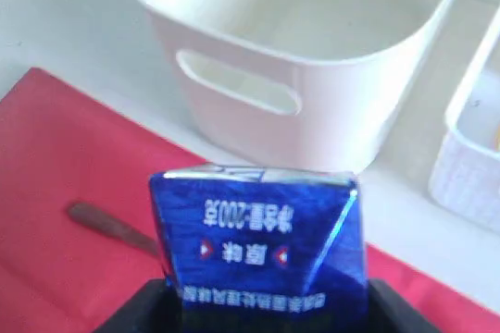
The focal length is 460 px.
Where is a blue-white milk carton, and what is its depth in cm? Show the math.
Pixel: (260, 288)
Endpoints: (178, 295), (368, 295)
Size in the image = 368 − 178 = 190 px
Real size ≈ 4.1 cm
Depth = focal length × real size ÷ size in the image = 460 × 4.1 ÷ 190 = 9.9 cm
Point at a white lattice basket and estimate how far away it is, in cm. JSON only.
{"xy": [496, 156], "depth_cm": 24.2}
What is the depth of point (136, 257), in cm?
32.6
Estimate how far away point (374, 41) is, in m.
0.395
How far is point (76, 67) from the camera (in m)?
0.418
